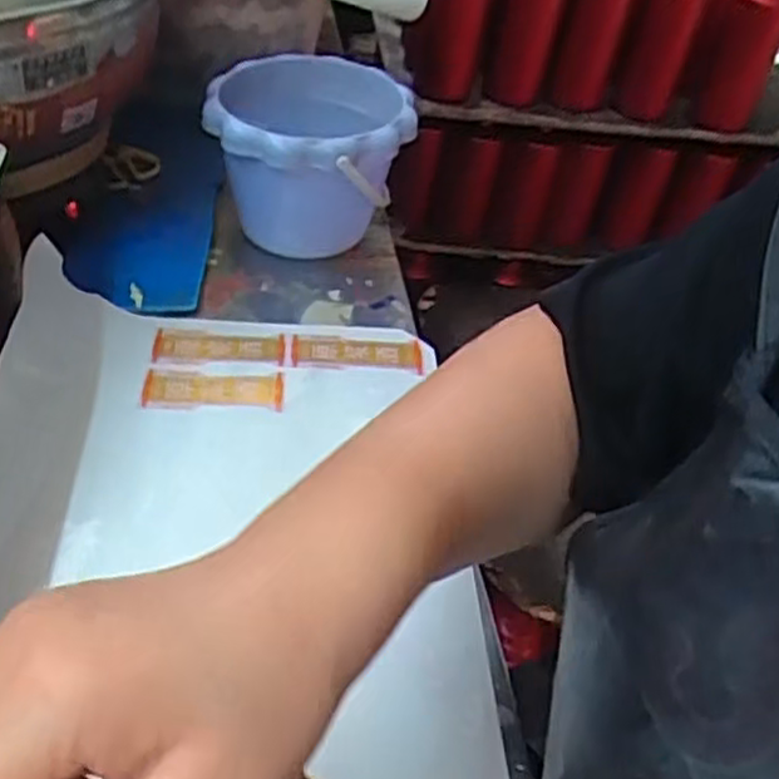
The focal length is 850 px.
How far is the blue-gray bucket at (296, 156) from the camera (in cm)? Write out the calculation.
Edge pixels: (201, 125), (417, 125)
Actual size ≈ 16.9 cm
Apparent size = 417 - 201 = 216 px
Depth = focal length × actual size / apparent size = 850 × 16.9 / 216 = 66.5 cm
